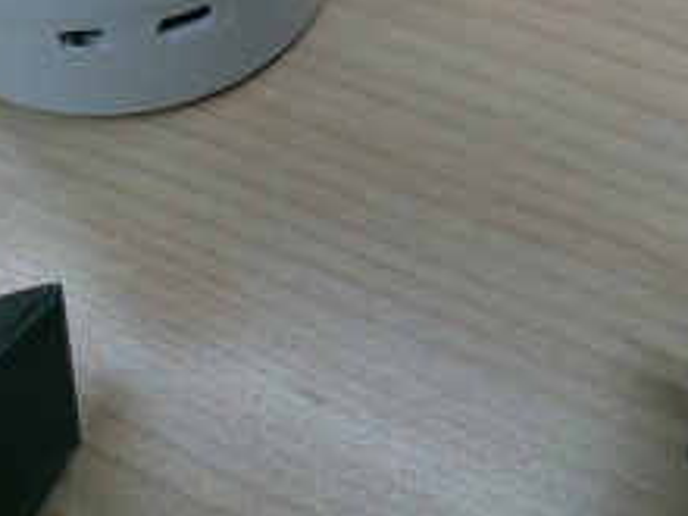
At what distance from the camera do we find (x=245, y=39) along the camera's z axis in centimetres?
11.8

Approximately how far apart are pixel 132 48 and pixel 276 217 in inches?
1.40

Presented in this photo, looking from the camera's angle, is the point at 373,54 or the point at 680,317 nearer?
the point at 680,317

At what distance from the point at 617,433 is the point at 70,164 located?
99 mm

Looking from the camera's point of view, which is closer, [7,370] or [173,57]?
[7,370]

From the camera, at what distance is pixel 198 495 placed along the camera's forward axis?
3.64 inches

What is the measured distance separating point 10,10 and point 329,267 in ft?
0.20

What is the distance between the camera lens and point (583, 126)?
124 mm

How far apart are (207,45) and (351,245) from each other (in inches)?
1.64

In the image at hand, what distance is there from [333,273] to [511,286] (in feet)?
0.09

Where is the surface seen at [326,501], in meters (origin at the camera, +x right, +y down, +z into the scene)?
(-0.002, 0.033, 0.092)

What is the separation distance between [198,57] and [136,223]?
1.18 inches

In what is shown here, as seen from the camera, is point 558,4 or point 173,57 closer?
point 173,57

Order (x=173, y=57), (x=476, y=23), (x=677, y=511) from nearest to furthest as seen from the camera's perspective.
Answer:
1. (x=677, y=511)
2. (x=173, y=57)
3. (x=476, y=23)

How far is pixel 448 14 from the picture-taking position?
0.447 ft

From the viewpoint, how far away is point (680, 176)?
11.9 cm

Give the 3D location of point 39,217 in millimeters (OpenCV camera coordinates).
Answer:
(-51, -7, 113)

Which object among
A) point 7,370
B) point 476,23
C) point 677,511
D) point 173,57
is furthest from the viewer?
point 476,23

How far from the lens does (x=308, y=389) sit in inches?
3.93

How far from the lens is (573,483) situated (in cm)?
9.4

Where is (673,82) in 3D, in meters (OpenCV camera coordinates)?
(0.062, -0.033, 0.129)

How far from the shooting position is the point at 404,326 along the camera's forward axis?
0.344 ft

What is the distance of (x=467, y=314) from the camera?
0.11 metres
